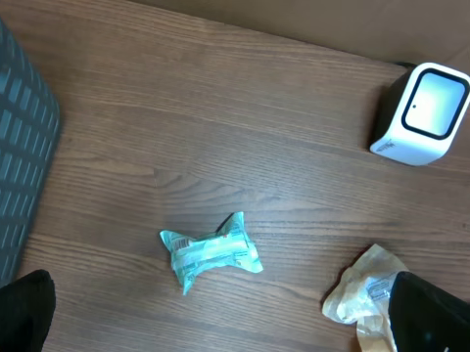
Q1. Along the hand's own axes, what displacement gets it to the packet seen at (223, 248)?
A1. right: 0.7 cm, then down: 18.9 cm, then forward: 25.4 cm

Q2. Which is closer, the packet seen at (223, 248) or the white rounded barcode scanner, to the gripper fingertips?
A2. packet

